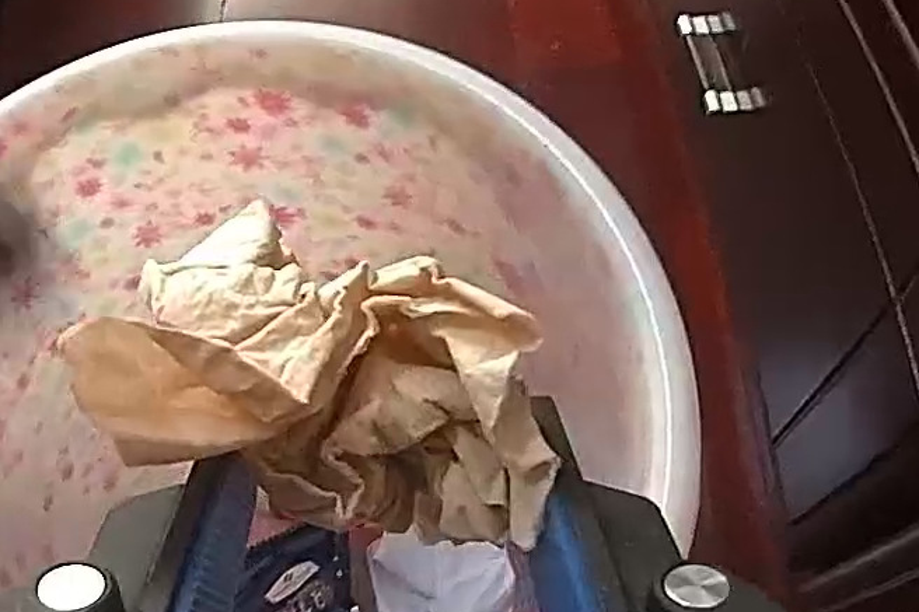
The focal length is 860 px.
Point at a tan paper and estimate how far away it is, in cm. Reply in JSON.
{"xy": [373, 394], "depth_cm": 10.4}
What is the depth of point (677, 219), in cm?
67.3
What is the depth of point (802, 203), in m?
0.409
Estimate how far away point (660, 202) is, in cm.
68.5
